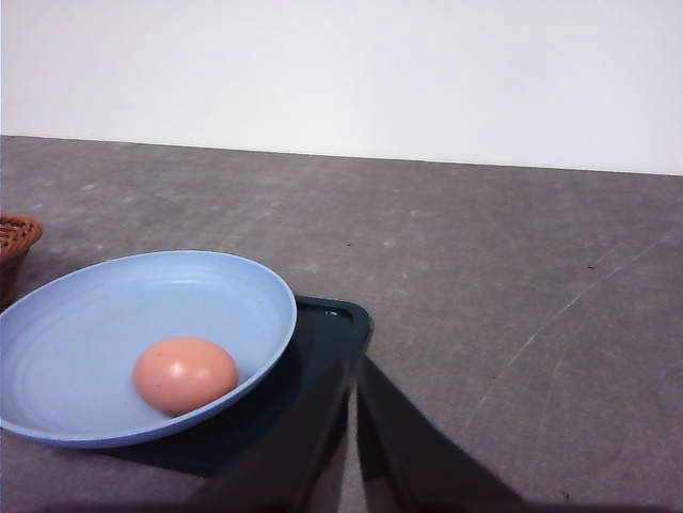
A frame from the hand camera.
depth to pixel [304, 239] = 19 inches
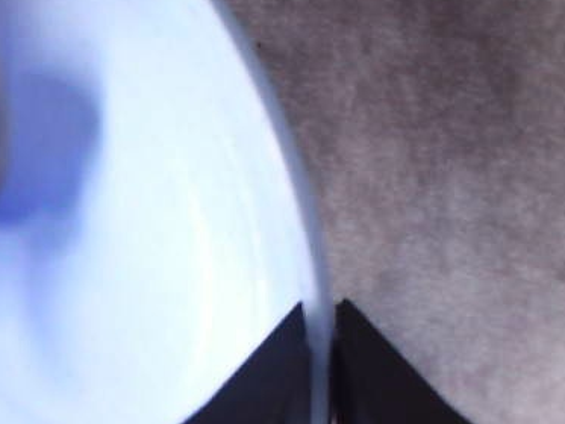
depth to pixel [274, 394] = 4 inches
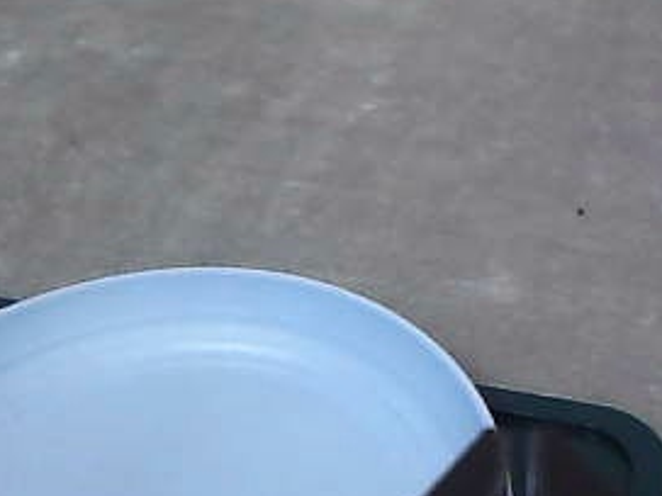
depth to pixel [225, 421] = 14 inches
